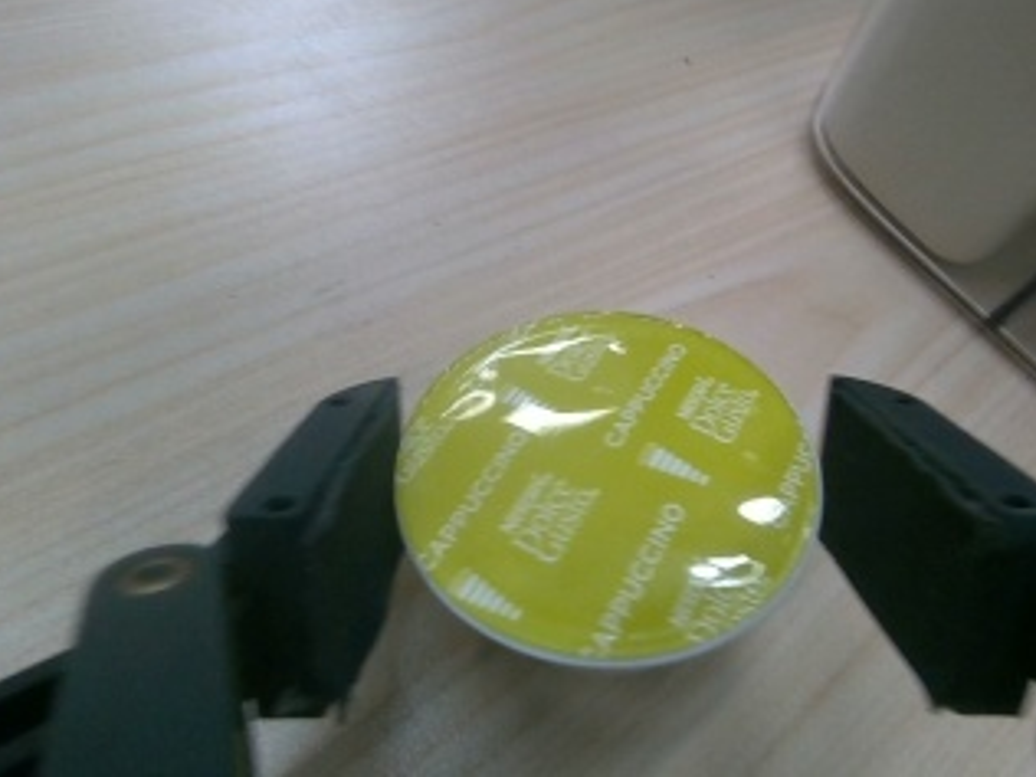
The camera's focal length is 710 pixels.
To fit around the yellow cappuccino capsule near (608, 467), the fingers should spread 5 centimeters.
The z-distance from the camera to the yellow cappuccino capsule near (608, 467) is 8 centimeters.
